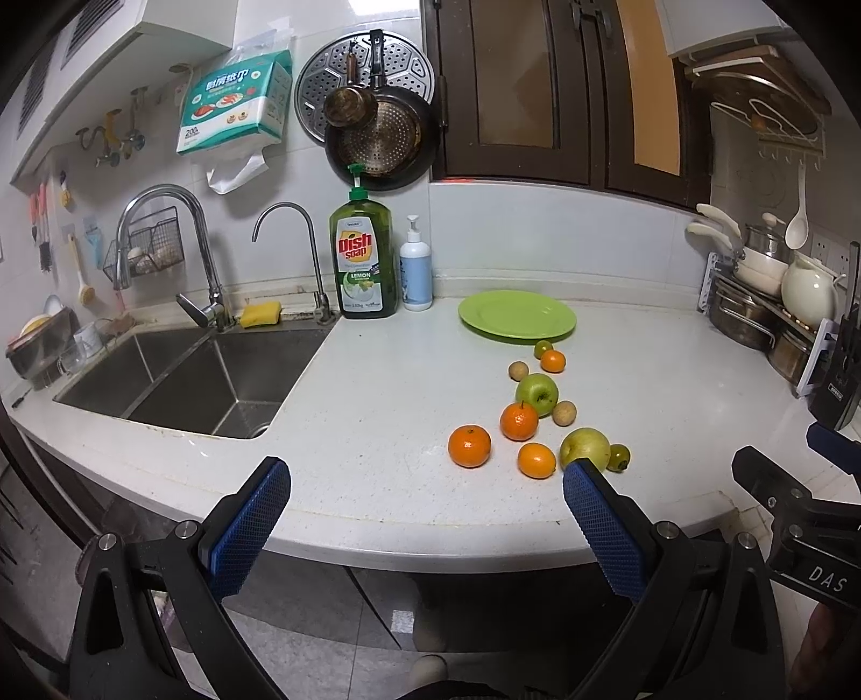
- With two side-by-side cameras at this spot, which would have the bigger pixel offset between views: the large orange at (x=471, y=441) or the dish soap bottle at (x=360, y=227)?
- the large orange
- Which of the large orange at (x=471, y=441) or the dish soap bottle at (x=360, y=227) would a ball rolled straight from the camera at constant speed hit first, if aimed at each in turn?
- the large orange
